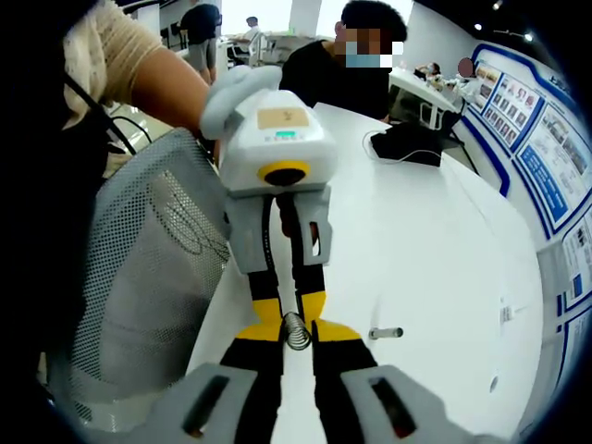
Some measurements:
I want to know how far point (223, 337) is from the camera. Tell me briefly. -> The camera is separated from point (223, 337) by 19.3 cm.
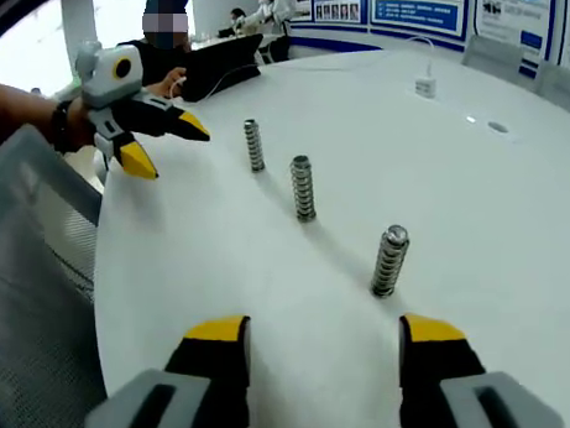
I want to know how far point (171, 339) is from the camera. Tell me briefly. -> The camera is separated from point (171, 339) by 15.5 cm.
